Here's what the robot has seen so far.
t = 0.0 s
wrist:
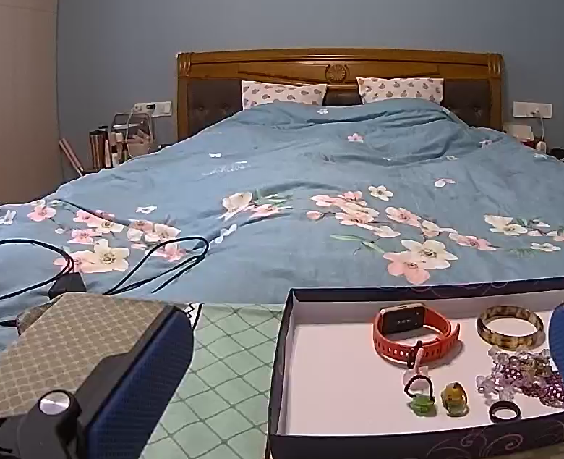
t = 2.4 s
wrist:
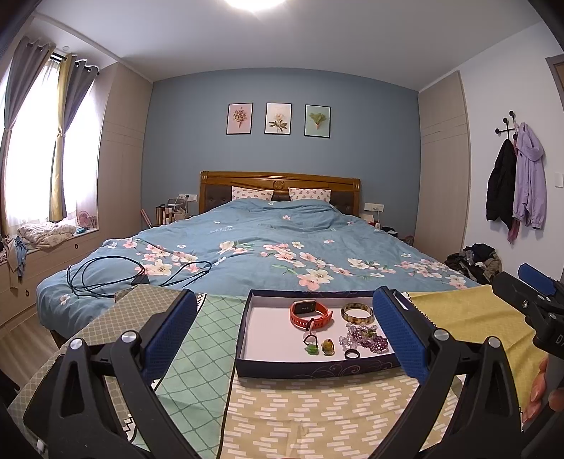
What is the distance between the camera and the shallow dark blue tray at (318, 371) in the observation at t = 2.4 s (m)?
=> Estimated at 0.22 m.
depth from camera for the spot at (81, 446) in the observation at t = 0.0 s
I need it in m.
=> Roughly 0.07 m from the viewpoint.
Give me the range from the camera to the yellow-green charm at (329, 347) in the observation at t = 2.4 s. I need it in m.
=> Maybe 0.27 m.
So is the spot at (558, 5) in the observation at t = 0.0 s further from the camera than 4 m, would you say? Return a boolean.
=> false
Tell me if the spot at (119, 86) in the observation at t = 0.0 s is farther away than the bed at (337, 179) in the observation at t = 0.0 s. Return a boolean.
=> true
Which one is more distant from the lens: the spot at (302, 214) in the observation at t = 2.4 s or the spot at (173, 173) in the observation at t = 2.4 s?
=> The spot at (173, 173) in the observation at t = 2.4 s is the farther one.
